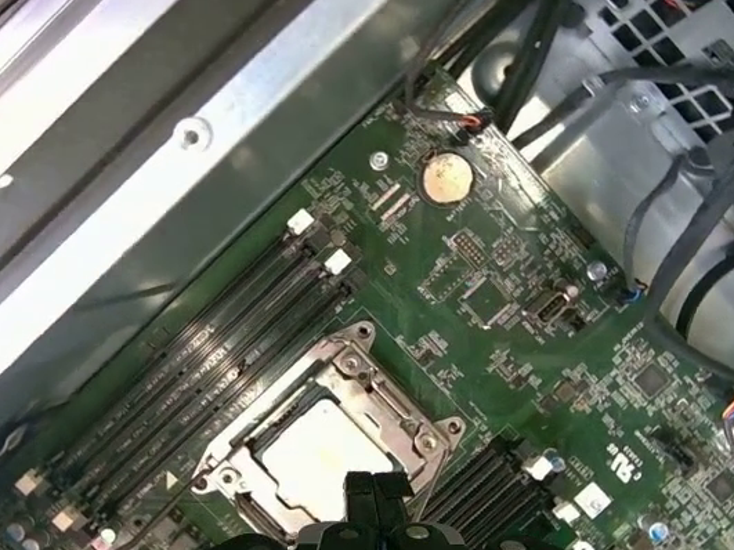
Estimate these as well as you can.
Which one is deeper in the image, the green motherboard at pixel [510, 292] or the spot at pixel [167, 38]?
the green motherboard at pixel [510, 292]
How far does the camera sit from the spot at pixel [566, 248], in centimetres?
23.3 centimetres
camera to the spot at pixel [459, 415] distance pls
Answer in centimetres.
23.4 centimetres
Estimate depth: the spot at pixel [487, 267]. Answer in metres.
0.231 metres
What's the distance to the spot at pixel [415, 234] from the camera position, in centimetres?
22.8 centimetres
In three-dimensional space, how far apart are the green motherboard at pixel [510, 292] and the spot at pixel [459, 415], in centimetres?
5.6 centimetres
